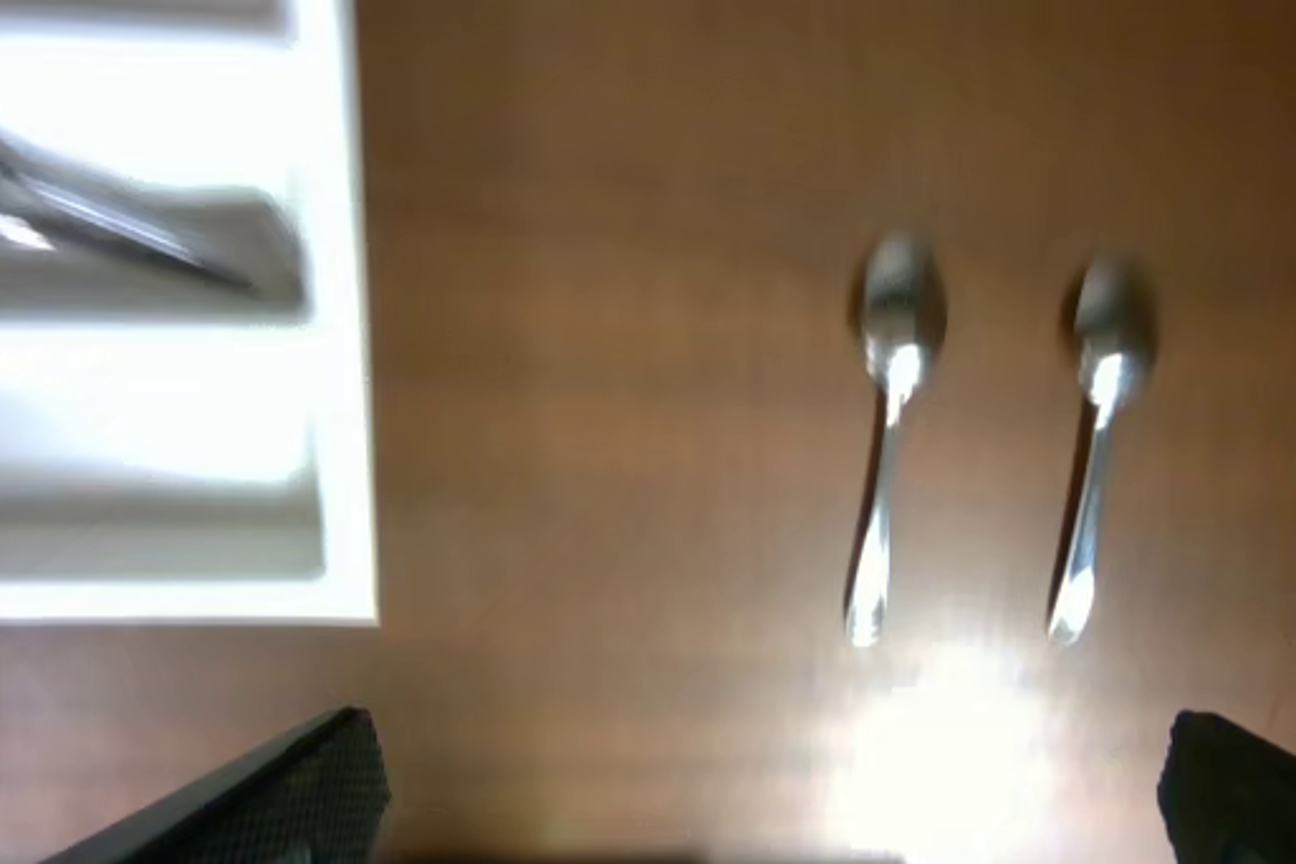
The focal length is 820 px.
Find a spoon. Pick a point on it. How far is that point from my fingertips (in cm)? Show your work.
Where the fingertips would meet: at (761, 753), depth: about 9.5 cm
Spoon: at (1115, 339), depth: about 39.3 cm
Forward = object depth - fingertip depth = 39.3 - 9.5 = 29.8 cm
Right of the fingertips: about 17.0 cm
Down from the fingertips: about -8.9 cm
Total distance = sqrt(forward^2 + right^2 + down^2) = sqrt(29.8^2 + 17.0^2 + (-8.9)^2) = 35.4 cm
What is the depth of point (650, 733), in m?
0.415
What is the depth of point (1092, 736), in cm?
44.4
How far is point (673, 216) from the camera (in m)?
0.368
